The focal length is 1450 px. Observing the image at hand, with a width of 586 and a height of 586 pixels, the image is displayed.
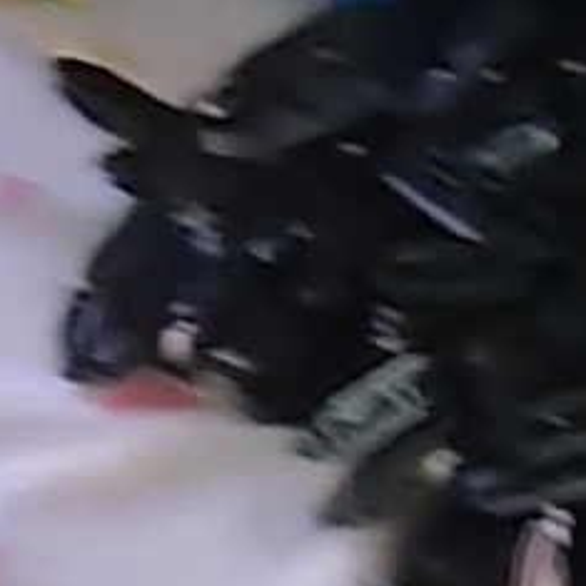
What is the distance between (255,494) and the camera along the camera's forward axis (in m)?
0.52

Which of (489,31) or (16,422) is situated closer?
(16,422)

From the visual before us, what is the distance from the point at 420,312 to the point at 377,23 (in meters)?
0.15

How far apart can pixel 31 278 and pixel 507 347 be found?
7.87 inches

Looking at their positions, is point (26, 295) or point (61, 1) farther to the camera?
point (61, 1)

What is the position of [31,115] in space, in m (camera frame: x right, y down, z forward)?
(-0.114, -0.077, 0.634)

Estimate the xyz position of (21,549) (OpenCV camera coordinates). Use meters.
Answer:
(-0.094, 0.089, 0.496)

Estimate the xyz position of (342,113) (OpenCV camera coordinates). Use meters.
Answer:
(0.020, -0.074, 0.605)

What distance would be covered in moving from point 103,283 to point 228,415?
6.8 cm

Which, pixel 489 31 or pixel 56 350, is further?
pixel 489 31

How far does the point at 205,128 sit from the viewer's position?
630mm

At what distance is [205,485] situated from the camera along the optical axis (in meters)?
0.53

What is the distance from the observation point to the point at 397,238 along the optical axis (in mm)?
550

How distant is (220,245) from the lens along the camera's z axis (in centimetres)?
56.0

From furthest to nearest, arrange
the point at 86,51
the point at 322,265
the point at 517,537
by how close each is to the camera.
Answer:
the point at 86,51
the point at 322,265
the point at 517,537

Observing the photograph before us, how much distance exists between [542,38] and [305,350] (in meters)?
0.16

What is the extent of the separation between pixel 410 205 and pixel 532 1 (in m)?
0.10

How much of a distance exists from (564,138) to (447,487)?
149 millimetres

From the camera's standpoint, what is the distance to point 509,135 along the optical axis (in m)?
0.58

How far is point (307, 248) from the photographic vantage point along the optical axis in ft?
1.81

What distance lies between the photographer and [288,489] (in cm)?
52.4

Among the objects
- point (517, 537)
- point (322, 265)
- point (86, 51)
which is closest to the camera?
point (517, 537)

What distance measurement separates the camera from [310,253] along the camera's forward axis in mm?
550
